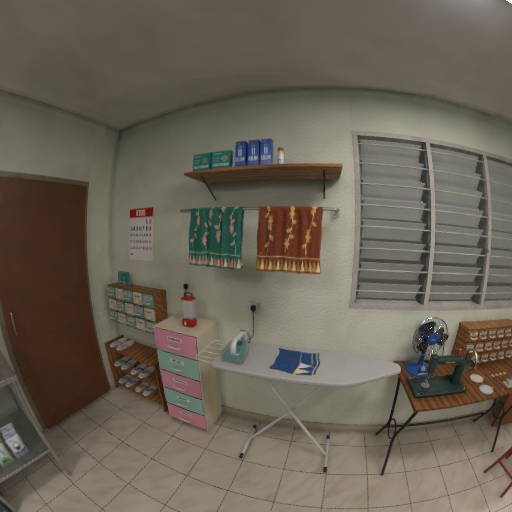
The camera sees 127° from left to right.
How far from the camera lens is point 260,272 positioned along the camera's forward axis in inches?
61.27

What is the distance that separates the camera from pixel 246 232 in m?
1.559

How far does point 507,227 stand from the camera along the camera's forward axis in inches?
40.49

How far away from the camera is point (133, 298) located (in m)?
1.721

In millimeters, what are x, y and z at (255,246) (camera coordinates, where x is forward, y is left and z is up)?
(1549, 3, 64)

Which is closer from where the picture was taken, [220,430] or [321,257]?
[321,257]

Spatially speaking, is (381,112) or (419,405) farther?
(381,112)

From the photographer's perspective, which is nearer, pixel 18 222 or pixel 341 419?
pixel 18 222

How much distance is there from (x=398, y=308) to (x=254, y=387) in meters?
1.250

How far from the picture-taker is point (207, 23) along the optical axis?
712 millimetres

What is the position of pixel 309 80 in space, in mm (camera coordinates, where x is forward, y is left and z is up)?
(1231, -367, 1204)

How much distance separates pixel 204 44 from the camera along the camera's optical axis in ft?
2.883

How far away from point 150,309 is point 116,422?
3.745 ft

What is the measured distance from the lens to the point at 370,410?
1.398 metres

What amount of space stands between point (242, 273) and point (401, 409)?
173.0 centimetres

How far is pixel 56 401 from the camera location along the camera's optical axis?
3.763 ft

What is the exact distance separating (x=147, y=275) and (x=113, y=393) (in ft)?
4.453

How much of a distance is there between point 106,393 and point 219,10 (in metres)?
3.120

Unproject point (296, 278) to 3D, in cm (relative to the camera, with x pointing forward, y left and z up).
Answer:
(148.9, -26.5, -14.7)

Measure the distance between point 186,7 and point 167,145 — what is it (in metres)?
1.209

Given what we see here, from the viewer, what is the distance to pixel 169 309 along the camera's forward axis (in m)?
1.817
